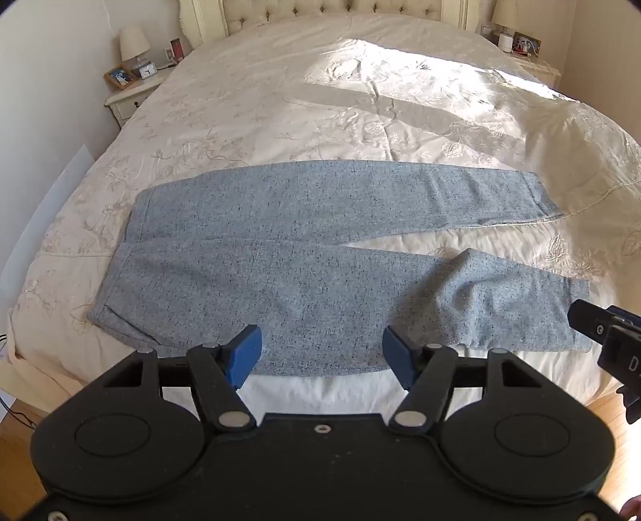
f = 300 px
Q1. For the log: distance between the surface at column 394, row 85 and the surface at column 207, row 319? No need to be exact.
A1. about 35 inches

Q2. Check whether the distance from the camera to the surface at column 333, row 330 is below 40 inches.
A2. yes

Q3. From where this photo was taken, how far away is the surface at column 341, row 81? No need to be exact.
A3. about 34 inches

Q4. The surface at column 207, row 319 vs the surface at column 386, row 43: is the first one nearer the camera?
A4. yes

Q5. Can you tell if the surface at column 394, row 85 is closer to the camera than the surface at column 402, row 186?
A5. no

